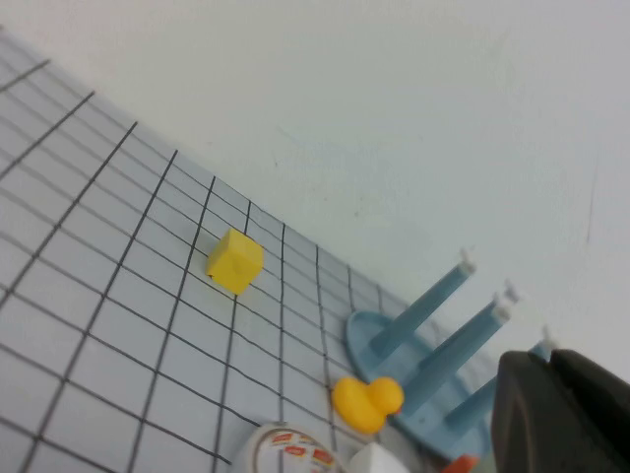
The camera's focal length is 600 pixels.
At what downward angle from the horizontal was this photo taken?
~20 deg
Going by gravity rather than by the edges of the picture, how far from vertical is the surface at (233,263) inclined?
~0 deg
